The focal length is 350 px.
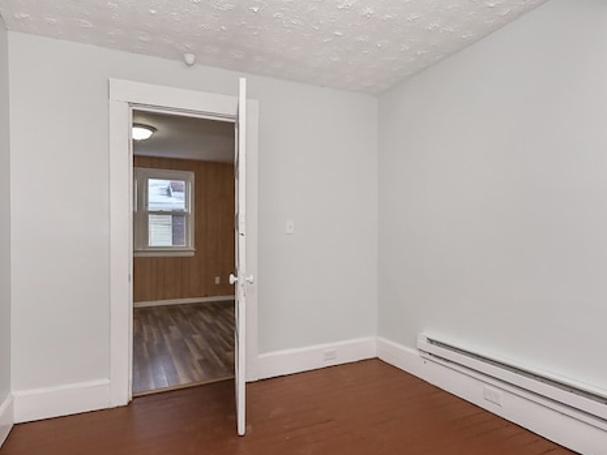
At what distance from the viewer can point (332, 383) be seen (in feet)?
8.67

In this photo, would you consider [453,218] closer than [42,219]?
No

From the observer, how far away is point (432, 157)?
2697mm

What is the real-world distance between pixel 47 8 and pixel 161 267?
4.47 m

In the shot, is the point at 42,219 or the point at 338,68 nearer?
the point at 42,219

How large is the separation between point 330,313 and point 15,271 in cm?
226

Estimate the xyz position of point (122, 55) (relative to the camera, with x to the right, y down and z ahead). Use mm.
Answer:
(-1228, -1166, 2331)

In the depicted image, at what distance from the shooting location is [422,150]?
9.14ft

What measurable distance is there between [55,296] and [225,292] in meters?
4.24

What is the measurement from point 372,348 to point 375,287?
56 cm

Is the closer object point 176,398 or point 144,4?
point 144,4

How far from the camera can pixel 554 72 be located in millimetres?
1924

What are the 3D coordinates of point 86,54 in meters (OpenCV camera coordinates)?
(-1.41, -1.13, 2.24)

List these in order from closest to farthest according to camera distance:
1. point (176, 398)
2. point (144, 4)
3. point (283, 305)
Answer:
point (144, 4)
point (176, 398)
point (283, 305)

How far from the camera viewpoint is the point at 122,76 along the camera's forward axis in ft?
7.64

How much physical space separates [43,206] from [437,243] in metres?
2.69

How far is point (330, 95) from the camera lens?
304 centimetres

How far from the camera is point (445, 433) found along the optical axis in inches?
78.5

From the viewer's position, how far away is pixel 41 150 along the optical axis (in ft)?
6.94

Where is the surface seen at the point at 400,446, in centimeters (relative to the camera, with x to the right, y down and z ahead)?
(52, 117, 186)

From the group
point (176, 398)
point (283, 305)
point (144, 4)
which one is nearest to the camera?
point (144, 4)

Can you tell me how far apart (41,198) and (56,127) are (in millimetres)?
462

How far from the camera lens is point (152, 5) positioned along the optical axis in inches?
72.9
